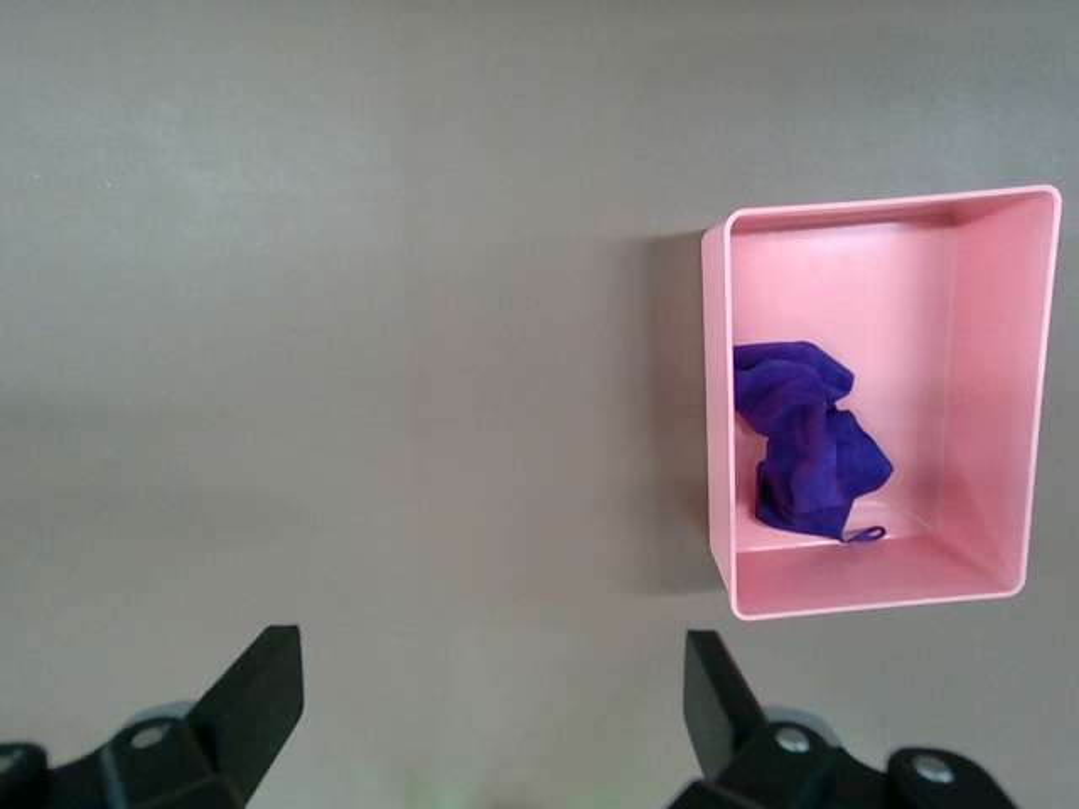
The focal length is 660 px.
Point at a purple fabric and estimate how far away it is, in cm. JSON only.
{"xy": [821, 462], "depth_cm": 52.8}
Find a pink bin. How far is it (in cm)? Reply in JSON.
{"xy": [923, 290], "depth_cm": 56.9}
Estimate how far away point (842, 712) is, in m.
0.66
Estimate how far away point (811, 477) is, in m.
0.53
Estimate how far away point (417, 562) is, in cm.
61.5
